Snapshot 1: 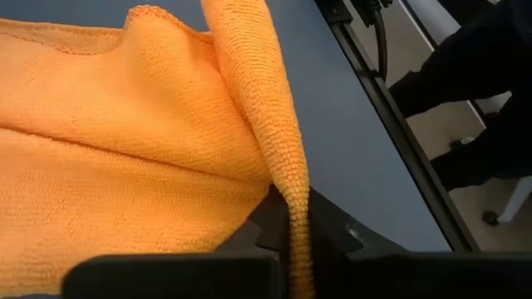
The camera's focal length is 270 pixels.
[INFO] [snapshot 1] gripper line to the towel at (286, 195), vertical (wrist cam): up: 1 cm
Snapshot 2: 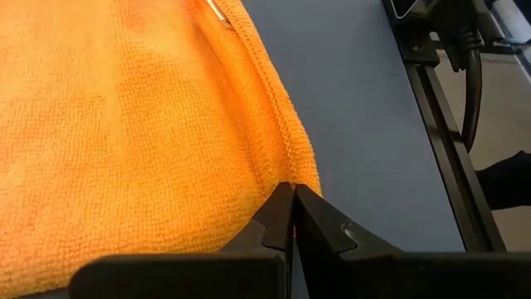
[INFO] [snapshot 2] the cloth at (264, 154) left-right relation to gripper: left
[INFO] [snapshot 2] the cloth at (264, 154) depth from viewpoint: 11 cm
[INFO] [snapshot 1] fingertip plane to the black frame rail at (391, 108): 11 cm
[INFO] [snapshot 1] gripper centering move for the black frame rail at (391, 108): right: 8 cm / up: 2 cm
